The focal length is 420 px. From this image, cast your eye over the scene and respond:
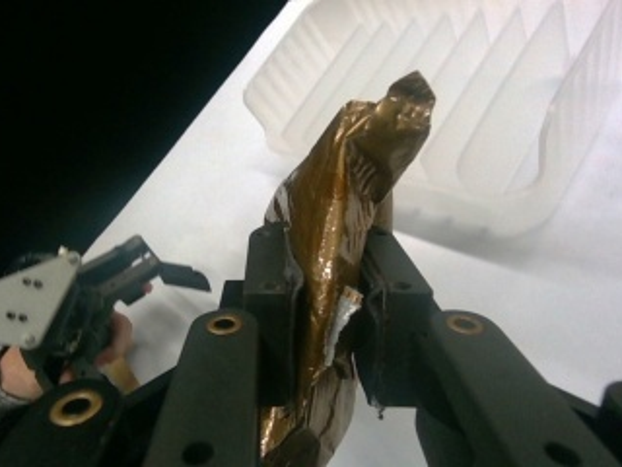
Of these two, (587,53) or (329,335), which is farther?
(587,53)

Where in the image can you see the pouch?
[346,205]

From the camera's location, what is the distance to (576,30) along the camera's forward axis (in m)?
0.272

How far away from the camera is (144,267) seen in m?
0.318

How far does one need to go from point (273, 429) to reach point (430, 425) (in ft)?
0.093

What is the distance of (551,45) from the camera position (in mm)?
272

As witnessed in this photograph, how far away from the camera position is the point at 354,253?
0.285 ft

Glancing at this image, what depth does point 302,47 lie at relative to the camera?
0.372 meters

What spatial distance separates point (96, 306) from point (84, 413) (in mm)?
275

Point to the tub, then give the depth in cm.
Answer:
(492, 107), 31.4 cm

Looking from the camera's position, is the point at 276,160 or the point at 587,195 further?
the point at 276,160

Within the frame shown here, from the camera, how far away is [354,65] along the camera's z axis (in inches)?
13.48

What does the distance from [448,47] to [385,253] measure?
0.296m

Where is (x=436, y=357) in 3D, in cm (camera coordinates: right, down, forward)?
(2.0, 2.0, 6.9)

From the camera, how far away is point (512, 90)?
1.020 feet

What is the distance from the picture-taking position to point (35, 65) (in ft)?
2.105

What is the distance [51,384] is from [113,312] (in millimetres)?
75

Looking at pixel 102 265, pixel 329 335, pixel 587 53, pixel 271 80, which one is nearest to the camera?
pixel 329 335

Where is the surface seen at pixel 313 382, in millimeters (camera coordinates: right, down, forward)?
(0, 28, 79)
